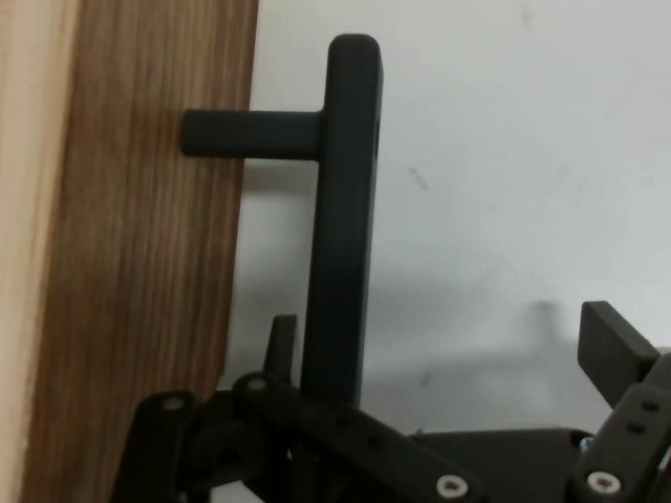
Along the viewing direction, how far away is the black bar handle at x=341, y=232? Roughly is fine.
16 centimeters.
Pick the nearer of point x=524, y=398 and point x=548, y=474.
Point x=548, y=474.
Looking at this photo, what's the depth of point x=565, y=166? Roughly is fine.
22 centimeters.
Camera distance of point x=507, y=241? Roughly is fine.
22 centimeters.
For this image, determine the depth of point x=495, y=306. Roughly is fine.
22 centimeters.
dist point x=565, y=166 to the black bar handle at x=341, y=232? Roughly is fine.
10 centimeters.
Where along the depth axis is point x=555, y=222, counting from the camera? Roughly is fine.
22 centimeters.
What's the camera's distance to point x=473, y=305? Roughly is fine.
22 centimeters.
